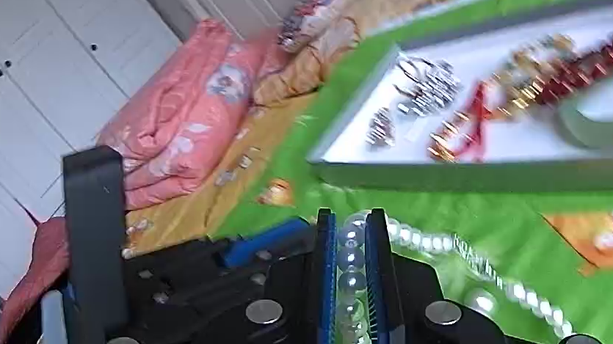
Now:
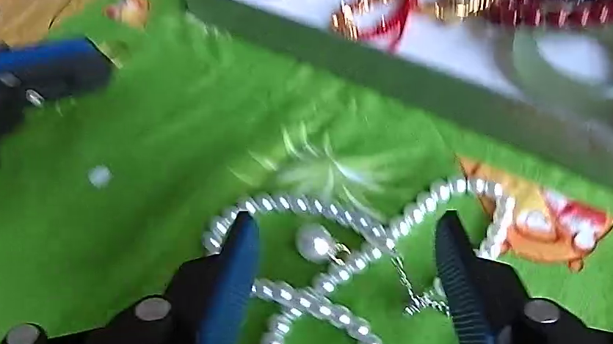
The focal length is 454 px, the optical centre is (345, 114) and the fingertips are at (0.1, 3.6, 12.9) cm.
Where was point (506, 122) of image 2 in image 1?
[573, 177]
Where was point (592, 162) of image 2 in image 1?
out of view
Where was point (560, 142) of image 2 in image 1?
out of view
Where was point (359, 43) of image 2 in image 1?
[455, 162]
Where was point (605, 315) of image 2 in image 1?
out of view
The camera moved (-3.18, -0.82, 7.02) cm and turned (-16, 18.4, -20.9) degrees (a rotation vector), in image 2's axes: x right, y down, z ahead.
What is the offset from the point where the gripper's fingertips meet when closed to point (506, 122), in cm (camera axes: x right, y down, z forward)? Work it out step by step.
Same point in image 1: (573, 177)
Lens distortion: too large to triangulate
Depth by eye: about 18.3 cm
Right of the camera: about 6.8 cm
Down from the camera: about 0.3 cm
From the fingertips = (right, down, depth) - fingertips = (6.8, 0.3, 18.3) - (0.1, 3.6, 12.9) = (6.7, -3.3, 5.4) cm
Would closing now pinch that exact spot? no
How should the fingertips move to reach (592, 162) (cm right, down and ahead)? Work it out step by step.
Same point in image 1: out of view, so can't triangulate
Depth by eye: about 16.5 cm
Right of the camera: about 10.1 cm
Down from the camera: about 2.0 cm
From the fingertips = (right, down, depth) - fingertips = (10.1, 2.0, 16.5) - (0.1, 3.6, 12.9) = (10.0, -1.6, 3.6) cm
Would closing now pinch that exact spot? no
